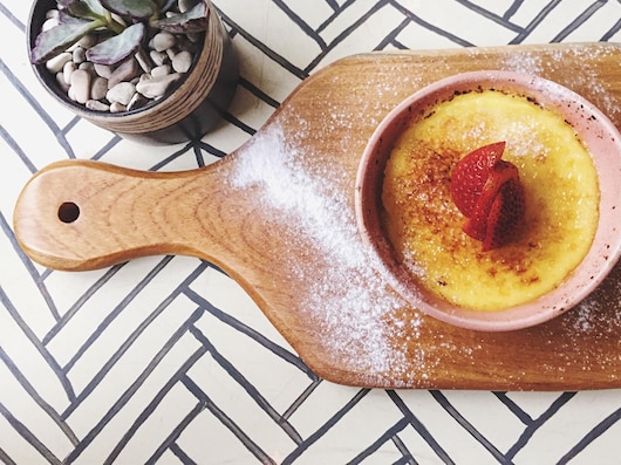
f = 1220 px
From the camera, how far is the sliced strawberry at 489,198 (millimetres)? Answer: 498 millimetres.
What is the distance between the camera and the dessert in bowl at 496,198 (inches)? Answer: 19.7 inches.
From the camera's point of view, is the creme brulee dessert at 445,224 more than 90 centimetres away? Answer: No.
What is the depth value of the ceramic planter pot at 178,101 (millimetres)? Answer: 533 millimetres.
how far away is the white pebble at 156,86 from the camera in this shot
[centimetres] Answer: 53.0 centimetres.
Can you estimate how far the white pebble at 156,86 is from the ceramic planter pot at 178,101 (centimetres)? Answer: 1.2 centimetres.
